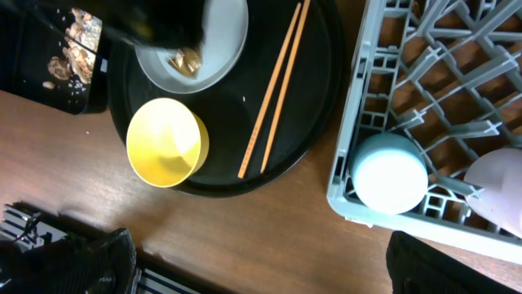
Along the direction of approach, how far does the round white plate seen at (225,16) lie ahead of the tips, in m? Approximately 0.346m.
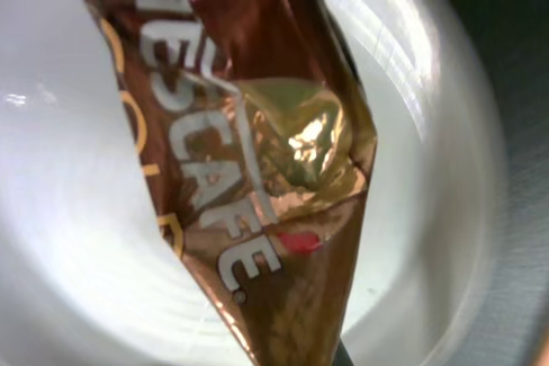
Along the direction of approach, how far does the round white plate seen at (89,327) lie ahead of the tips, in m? Approximately 0.034m.
